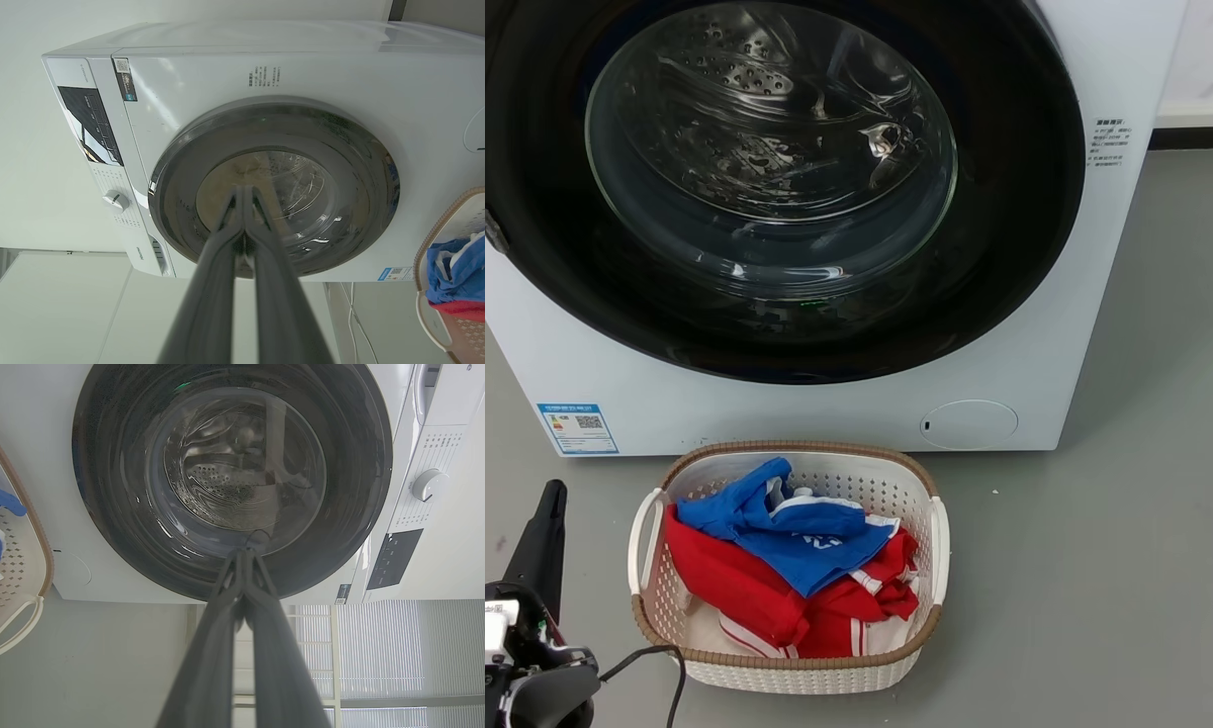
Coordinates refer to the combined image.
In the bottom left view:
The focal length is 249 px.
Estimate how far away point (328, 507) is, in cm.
43.0
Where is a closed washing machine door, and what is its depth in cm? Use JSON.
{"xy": [110, 480], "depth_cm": 39.1}
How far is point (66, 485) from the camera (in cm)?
42.8
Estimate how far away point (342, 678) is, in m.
1.74
